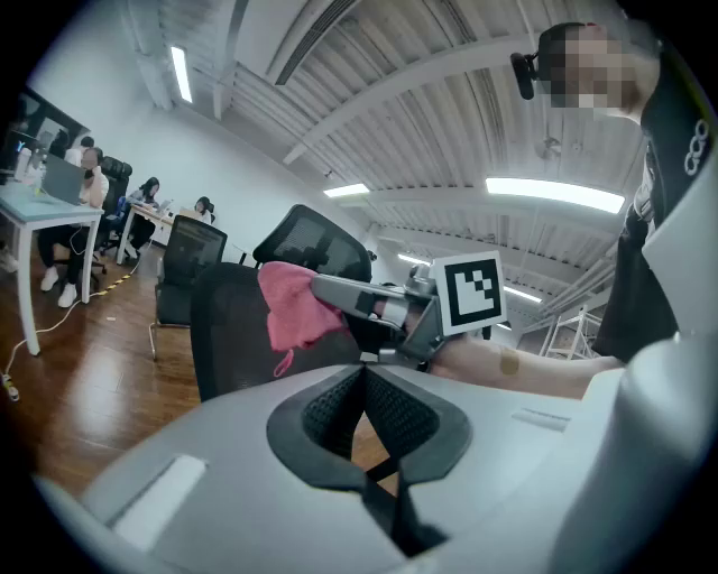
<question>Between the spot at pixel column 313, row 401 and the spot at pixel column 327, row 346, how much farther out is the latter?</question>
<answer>15.1 inches</answer>
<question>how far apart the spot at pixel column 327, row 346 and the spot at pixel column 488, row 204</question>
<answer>95.7 inches</answer>
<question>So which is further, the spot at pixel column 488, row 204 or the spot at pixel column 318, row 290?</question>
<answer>the spot at pixel column 488, row 204</answer>
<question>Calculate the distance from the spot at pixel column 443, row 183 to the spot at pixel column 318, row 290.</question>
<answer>108.5 inches</answer>
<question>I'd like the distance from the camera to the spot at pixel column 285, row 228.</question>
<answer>12.4 inches</answer>
